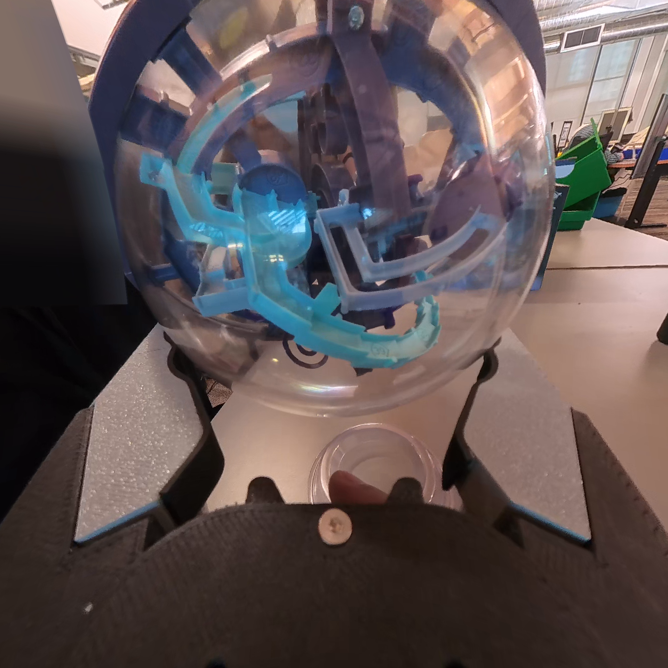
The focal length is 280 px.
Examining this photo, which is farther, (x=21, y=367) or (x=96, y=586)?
(x=21, y=367)

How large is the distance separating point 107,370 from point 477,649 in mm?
386

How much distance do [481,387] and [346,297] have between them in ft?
0.165

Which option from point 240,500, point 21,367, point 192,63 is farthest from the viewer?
point 21,367

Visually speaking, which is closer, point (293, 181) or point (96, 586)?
point (96, 586)

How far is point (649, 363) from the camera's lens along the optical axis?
0.307 meters

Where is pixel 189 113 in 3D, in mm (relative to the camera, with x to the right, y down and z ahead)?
(-38, -59, 75)

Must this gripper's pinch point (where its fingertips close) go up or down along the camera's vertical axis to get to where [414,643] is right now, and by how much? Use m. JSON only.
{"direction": "down", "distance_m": 0.056}

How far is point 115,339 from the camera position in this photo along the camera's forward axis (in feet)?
1.049

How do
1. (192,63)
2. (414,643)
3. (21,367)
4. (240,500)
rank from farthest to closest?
(21,367) → (240,500) → (192,63) → (414,643)

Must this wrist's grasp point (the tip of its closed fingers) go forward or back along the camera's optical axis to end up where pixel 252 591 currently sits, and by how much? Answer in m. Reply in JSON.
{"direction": "back", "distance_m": 0.110}

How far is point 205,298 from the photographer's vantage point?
8.1cm

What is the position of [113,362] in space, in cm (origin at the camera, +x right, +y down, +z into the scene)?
(-24.9, 3.2, 31.7)

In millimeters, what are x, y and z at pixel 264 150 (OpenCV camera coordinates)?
(-18, -49, 75)

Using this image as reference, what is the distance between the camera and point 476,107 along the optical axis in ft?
0.243

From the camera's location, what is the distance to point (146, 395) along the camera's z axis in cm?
8.1

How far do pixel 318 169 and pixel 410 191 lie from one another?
0.083 ft

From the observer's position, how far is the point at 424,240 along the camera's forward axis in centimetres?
7.8

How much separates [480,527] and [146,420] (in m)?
0.080

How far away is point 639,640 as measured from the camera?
41 millimetres

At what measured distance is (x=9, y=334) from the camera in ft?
0.800

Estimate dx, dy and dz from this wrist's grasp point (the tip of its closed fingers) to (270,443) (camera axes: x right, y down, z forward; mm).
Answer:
(-61, 120, 117)

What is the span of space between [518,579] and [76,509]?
0.265 feet

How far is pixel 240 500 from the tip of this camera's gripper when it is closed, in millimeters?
181

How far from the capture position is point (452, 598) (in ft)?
0.137

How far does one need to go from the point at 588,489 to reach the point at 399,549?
45 mm
